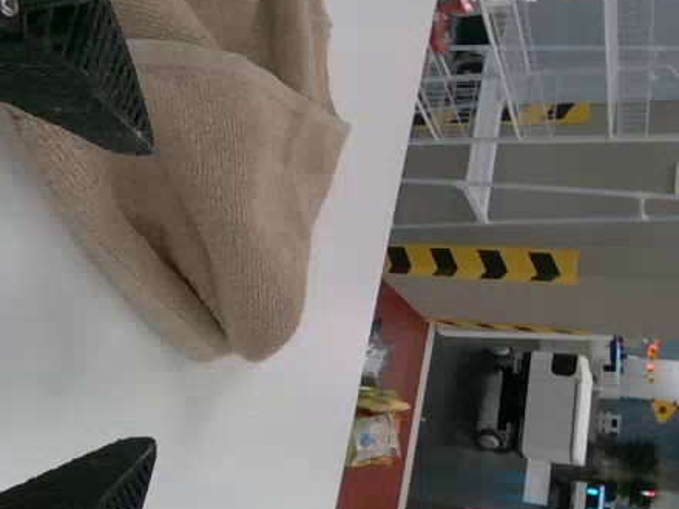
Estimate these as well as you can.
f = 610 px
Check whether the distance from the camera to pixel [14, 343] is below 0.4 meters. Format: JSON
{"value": true}
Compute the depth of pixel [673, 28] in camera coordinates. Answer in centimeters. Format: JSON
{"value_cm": 226.0}
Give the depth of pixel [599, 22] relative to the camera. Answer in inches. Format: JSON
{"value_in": 91.2}
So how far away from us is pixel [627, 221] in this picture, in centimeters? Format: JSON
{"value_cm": 191.2}
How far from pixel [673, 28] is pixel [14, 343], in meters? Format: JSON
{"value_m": 2.609}
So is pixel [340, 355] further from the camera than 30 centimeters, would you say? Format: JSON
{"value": true}
